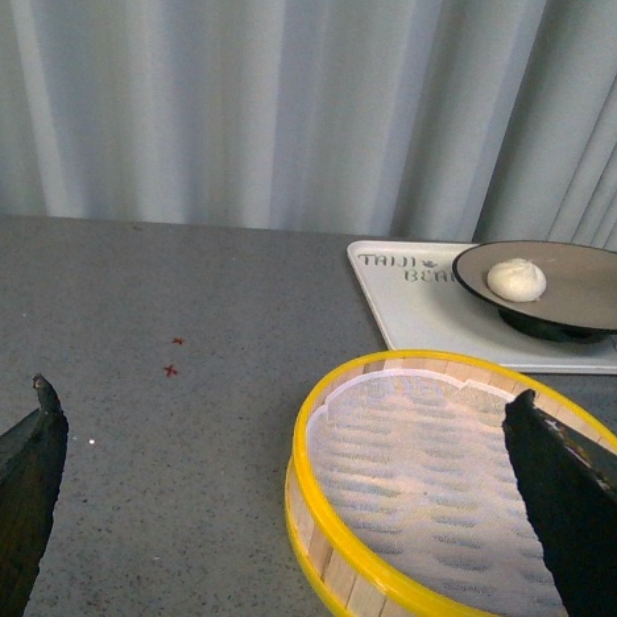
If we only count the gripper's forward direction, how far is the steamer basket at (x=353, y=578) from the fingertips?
0.09 m

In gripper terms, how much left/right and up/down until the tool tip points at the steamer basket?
right: 0.05 m, down: 0.19 m

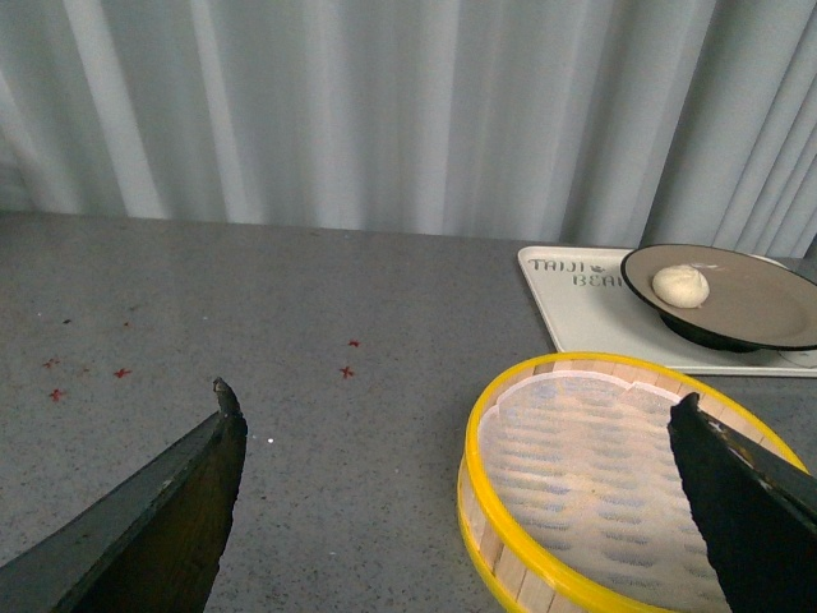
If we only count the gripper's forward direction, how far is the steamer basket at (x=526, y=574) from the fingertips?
0.09 m

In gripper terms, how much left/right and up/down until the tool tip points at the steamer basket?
right: 0.05 m, down: 0.18 m

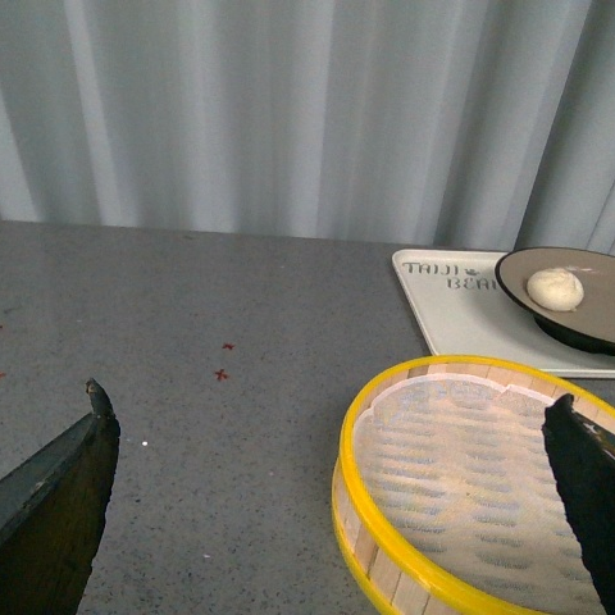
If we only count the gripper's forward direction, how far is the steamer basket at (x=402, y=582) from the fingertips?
0.09 m

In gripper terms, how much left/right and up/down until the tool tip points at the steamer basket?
right: 0.06 m, down: 0.19 m

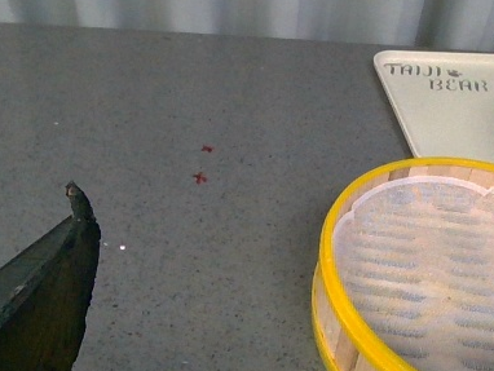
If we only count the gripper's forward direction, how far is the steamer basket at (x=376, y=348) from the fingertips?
0.10 m

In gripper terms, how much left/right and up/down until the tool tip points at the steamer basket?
right: 0.05 m, down: 0.17 m

